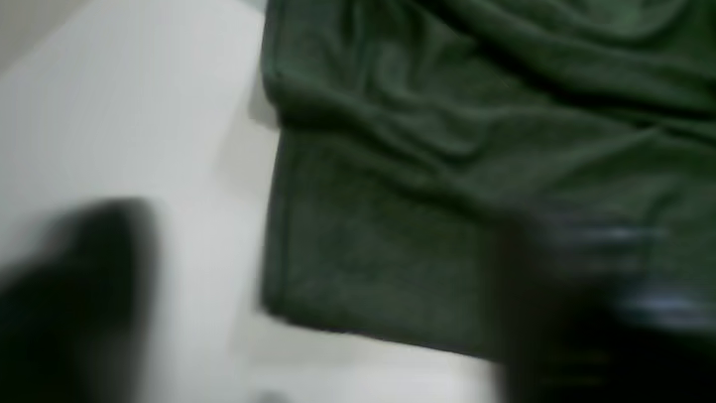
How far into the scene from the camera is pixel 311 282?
230 millimetres

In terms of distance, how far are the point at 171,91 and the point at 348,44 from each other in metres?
0.093

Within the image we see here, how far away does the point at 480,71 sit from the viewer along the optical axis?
28.4 centimetres

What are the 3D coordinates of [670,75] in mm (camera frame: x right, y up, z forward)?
(155, 61, 284)

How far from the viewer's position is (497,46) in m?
0.286

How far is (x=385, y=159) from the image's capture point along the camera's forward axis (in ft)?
0.841

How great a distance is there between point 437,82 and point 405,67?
19 millimetres

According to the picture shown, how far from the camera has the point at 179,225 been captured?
0.241 m

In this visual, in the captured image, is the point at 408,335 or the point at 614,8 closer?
the point at 408,335

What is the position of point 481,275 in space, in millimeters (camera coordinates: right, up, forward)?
(54, -33, 237)

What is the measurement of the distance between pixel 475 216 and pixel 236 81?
0.135 meters

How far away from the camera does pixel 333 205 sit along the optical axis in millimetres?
248

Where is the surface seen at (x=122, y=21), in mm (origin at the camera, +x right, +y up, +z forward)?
(-125, 94, 289)

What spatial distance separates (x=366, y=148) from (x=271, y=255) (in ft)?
0.225

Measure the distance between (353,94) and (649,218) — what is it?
0.493 feet

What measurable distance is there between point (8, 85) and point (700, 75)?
0.347 metres

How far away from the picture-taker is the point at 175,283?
0.754ft

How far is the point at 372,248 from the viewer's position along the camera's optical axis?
239mm

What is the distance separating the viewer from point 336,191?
0.251 metres
